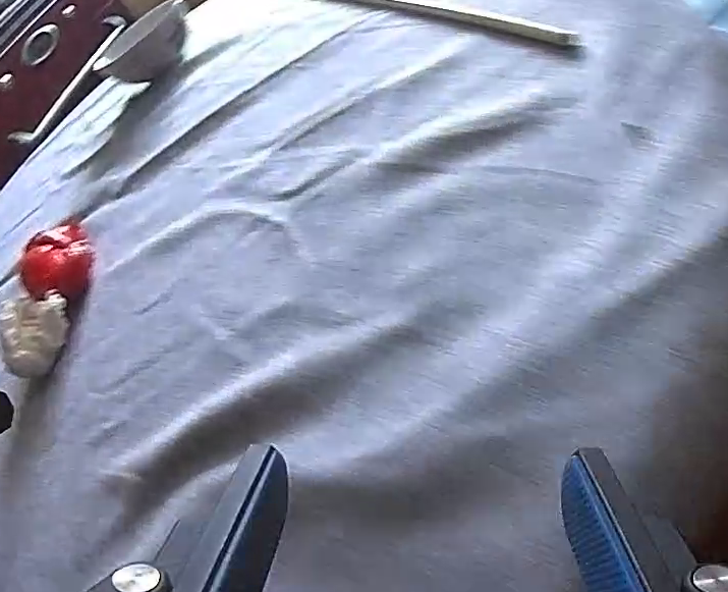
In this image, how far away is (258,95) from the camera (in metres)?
0.441

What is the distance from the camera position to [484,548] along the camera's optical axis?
0.163m

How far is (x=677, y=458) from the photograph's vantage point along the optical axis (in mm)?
150

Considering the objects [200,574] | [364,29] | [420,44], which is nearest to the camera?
[200,574]

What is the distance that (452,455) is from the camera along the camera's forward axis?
18.5cm

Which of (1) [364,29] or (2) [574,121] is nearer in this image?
(2) [574,121]

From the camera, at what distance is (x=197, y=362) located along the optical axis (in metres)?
0.287

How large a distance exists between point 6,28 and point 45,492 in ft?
3.233

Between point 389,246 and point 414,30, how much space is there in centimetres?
19.2

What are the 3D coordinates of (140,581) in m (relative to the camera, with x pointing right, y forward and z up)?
(-0.032, 0.078, -0.040)

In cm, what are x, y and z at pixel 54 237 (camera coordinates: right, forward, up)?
(-21.4, 39.3, 3.9)

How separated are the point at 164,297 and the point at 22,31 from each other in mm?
933

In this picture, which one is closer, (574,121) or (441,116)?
(574,121)

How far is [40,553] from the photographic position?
0.878ft

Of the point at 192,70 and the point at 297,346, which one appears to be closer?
the point at 297,346

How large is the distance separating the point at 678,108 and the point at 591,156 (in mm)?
41

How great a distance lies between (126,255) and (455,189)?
239 mm

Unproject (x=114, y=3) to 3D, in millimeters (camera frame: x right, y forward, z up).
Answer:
(-549, 1169, 622)

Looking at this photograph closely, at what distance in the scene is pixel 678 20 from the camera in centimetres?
22.7

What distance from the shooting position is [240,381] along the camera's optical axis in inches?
10.16

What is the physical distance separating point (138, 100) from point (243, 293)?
415 millimetres

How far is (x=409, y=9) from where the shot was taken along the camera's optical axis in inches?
15.93

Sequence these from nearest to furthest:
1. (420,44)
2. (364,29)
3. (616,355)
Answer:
(616,355) → (420,44) → (364,29)
